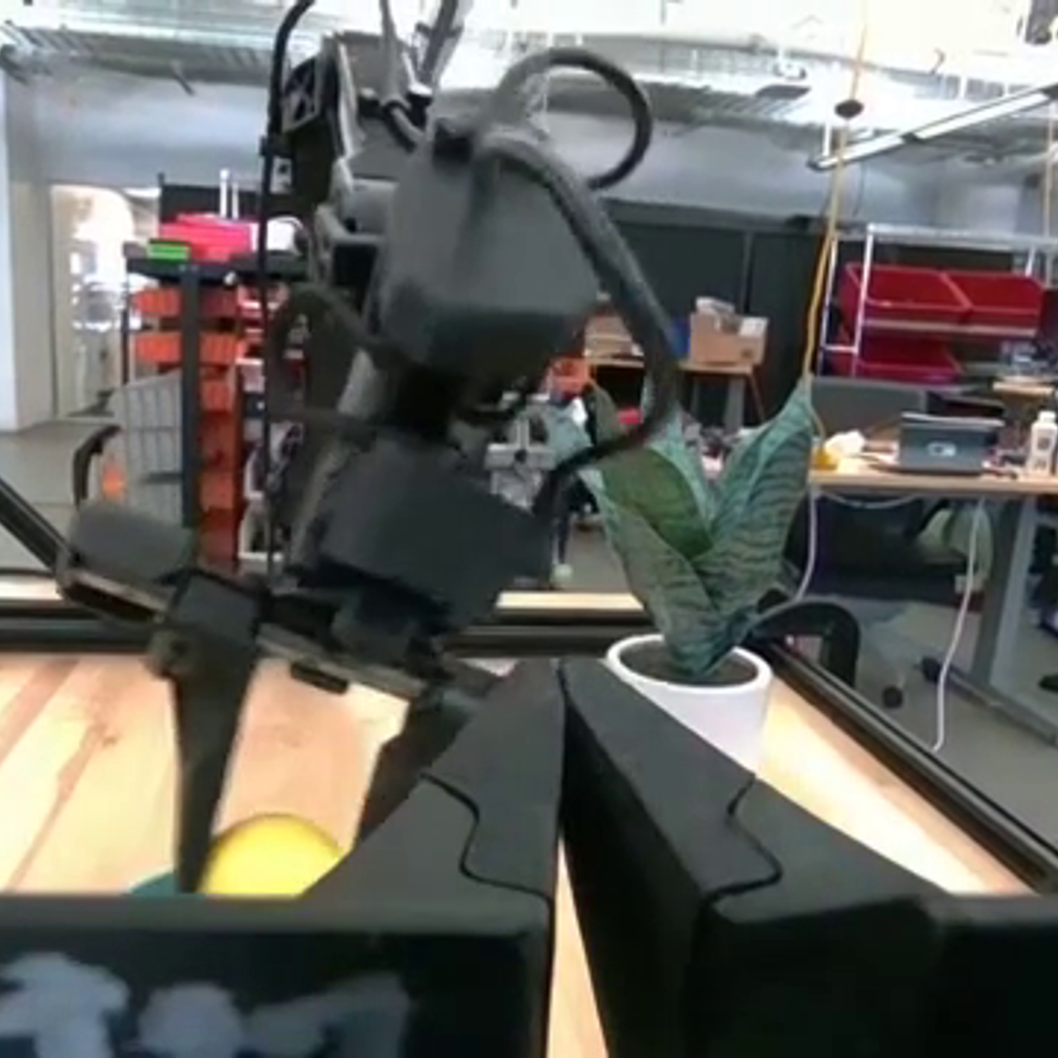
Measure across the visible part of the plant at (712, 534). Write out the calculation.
True size ≈ 10.1 cm
Endpoints: (626, 573), (803, 495)
Size in pixels = sqrt((803 - 626)^2 + (573 - 495)^2) = 193 px
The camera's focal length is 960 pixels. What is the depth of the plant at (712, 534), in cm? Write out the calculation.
Depth = focal length * true size / size in pixels = 960 * 10.1 / 193 = 50.2 cm
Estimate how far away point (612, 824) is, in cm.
7.7
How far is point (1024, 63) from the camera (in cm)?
459.5
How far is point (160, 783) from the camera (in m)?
0.530
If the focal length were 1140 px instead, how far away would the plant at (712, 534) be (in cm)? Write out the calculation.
Depth = focal length * true size / size in pixels = 1140 * 10.1 / 193 = 59.7 cm
